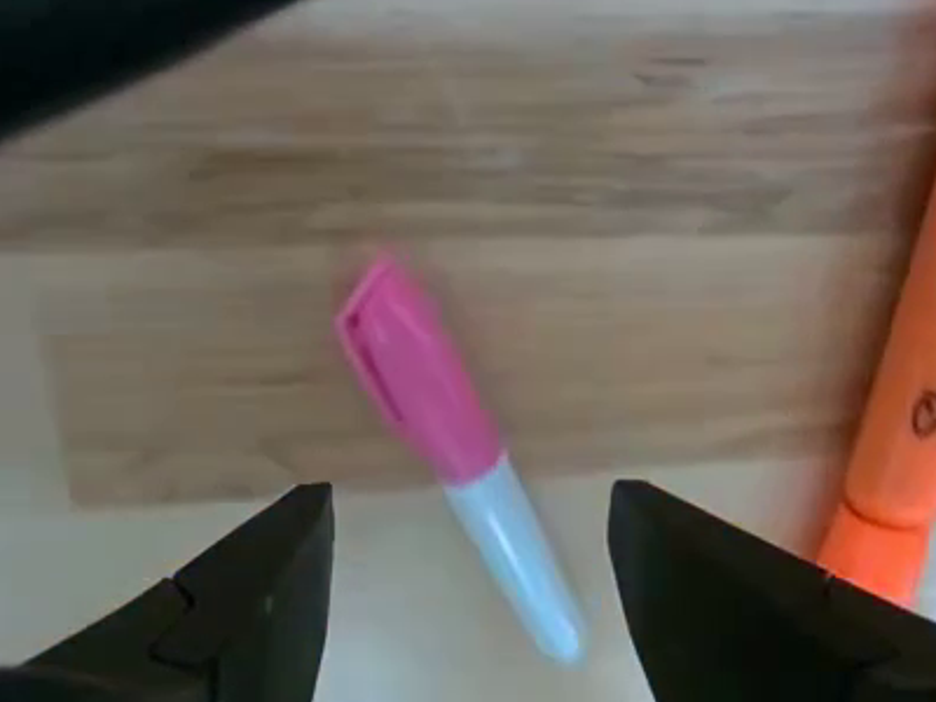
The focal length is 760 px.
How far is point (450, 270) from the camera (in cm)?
12.0
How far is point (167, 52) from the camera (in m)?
0.101
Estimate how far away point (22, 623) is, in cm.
13.1
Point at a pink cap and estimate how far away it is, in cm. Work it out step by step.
Location: (396, 345)
Edge pixels: (362, 276), (465, 481)
Apparent span = √((465 − 362)² + (481 − 276)²) = 229 px
Physical span ≈ 3.8 cm
Depth = focal length × physical span / apparent span = 760 × 3.8 / 229 = 12.6 cm
